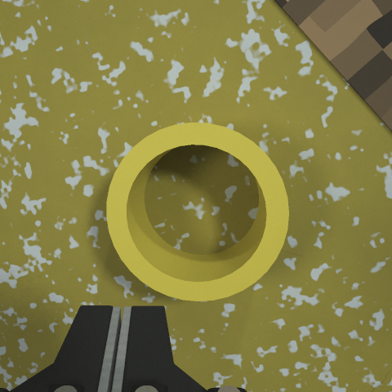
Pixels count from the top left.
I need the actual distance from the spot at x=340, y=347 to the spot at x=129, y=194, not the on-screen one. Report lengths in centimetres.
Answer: around 17.7 centimeters
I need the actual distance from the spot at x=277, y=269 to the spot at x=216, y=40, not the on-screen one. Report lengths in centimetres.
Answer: around 15.2 centimeters
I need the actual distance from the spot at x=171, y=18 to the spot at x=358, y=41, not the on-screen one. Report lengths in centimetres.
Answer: around 11.1 centimeters
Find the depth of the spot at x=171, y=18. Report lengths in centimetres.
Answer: around 24.0 centimeters
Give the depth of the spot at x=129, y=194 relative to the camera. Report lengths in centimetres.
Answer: around 21.3 centimeters
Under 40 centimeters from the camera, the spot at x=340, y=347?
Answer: yes
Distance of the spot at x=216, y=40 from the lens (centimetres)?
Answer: around 24.0 centimeters
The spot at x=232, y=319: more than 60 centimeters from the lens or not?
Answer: no
